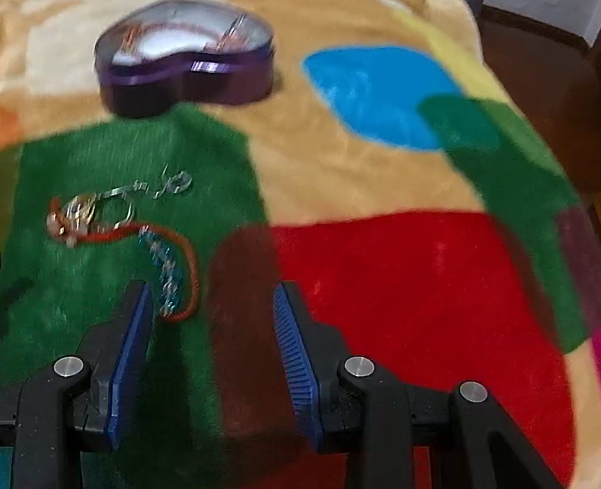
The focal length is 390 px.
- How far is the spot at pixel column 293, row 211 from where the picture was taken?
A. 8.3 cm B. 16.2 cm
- B
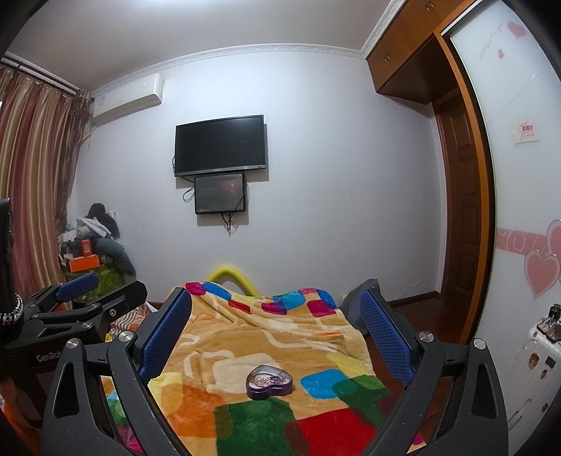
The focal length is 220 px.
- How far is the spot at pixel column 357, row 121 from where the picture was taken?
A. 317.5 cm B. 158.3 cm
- B
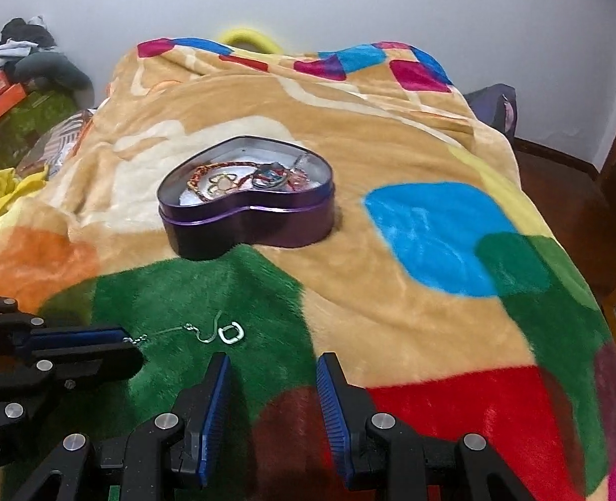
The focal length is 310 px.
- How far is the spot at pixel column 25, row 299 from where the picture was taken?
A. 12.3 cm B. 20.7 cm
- A
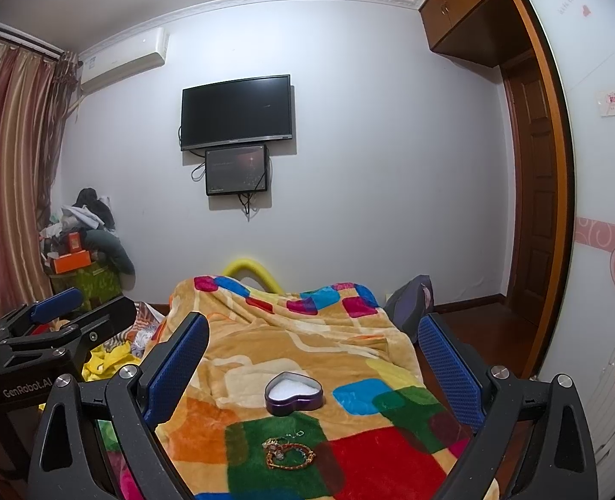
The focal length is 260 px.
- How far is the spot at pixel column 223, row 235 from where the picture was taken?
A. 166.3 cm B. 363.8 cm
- A
